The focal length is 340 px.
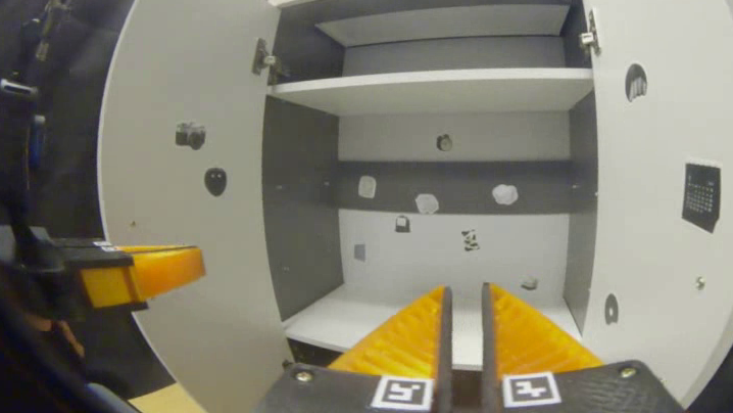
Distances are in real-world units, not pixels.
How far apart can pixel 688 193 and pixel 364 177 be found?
0.619m

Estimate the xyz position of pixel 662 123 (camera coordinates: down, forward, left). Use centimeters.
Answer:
(-5.6, 14.4, -19.3)

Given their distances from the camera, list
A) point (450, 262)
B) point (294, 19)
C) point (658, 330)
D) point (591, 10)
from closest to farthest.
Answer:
1. point (658, 330)
2. point (591, 10)
3. point (294, 19)
4. point (450, 262)

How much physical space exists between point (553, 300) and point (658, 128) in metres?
0.598

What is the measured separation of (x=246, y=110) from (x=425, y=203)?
1.372ft

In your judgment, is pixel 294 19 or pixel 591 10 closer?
pixel 591 10

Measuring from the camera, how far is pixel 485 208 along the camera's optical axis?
63.8 centimetres

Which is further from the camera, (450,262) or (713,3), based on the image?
(450,262)

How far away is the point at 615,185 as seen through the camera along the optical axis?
0.813 feet

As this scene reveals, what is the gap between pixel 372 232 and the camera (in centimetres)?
73.1

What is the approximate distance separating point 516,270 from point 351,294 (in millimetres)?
379

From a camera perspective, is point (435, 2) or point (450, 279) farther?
point (450, 279)

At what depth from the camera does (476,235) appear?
659mm

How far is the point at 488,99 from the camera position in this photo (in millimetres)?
448

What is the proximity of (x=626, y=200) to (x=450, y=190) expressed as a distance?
1.439 ft

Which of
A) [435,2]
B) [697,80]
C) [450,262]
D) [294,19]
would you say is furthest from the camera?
[450,262]

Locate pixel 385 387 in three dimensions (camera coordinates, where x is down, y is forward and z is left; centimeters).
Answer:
(5.5, 7.6, -0.1)

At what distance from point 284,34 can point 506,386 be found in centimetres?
53.8

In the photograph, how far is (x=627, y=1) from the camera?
147 mm

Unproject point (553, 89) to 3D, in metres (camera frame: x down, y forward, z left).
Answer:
(-0.172, 0.351, -0.242)

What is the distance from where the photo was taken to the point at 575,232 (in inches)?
20.16

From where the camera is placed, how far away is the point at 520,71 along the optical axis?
31.8cm

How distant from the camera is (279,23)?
425 mm
